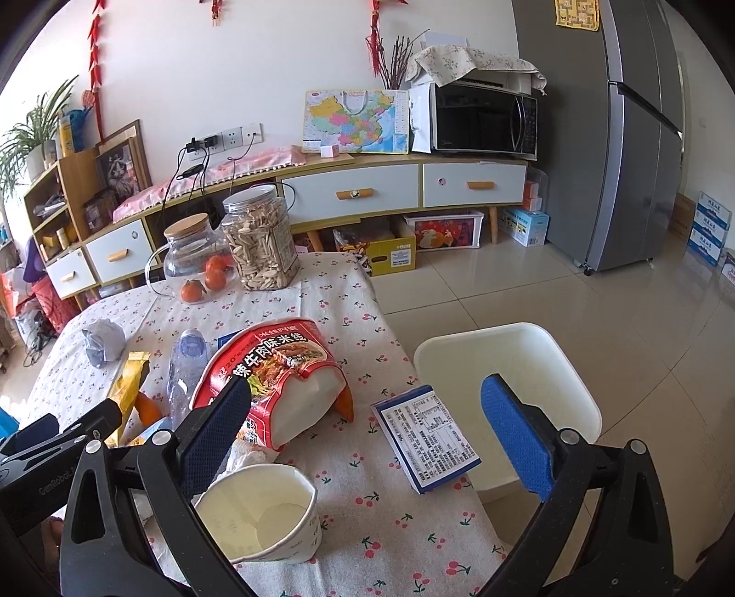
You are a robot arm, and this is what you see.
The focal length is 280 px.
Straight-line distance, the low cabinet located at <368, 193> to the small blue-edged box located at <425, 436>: 0.859 meters.
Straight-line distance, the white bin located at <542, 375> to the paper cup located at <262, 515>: 0.422 meters.
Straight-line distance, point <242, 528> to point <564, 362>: 0.422 meters.
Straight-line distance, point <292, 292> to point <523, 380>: 0.414 meters.
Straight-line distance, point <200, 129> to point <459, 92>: 1.023 meters.
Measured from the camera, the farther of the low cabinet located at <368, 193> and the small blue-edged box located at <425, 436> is the low cabinet.
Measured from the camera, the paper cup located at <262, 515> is 0.162 meters away.
